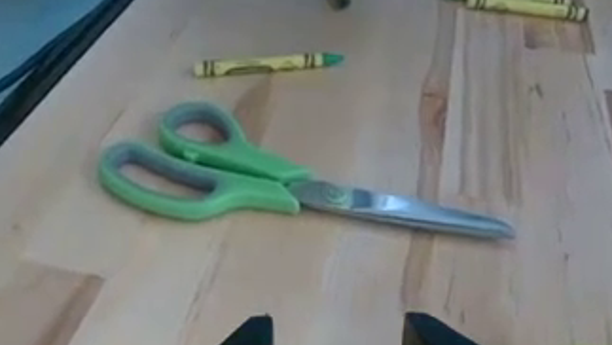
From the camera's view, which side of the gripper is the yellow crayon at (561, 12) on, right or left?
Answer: Right
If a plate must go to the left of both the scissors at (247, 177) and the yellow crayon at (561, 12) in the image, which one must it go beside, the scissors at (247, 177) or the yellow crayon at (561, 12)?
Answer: The scissors
